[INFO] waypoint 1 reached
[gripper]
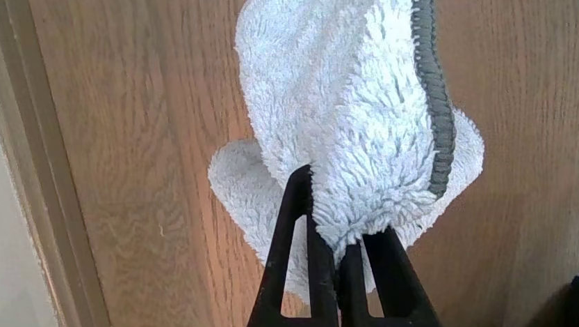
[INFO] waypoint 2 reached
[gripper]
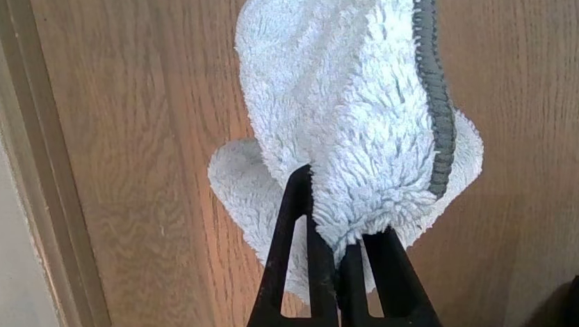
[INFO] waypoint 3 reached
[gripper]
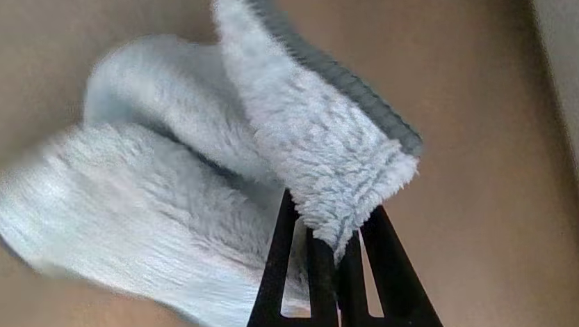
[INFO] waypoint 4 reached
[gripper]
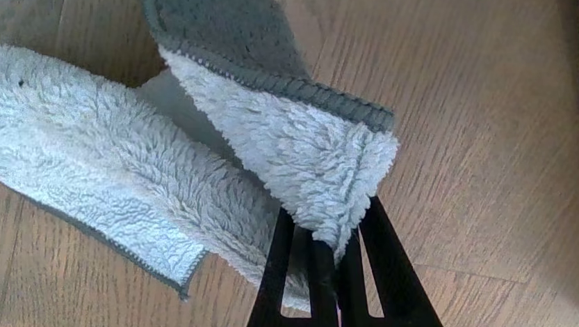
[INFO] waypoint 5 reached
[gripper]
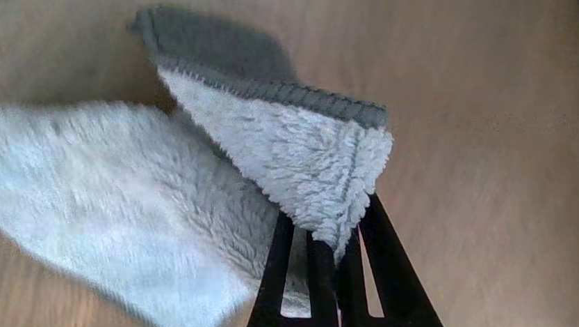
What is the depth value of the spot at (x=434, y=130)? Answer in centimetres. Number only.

29.0

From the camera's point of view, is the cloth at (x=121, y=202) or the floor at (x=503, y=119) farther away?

floor

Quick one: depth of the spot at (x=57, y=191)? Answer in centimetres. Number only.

21.2

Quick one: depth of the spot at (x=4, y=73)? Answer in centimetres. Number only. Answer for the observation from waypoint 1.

40.8

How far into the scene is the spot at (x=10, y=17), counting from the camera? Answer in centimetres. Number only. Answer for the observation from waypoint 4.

22.6

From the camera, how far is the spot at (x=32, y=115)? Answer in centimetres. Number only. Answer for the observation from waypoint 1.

43.8

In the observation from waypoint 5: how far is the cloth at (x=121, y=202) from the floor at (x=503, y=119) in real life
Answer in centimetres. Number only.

24.5

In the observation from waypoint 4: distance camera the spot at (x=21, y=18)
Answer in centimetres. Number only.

22.8

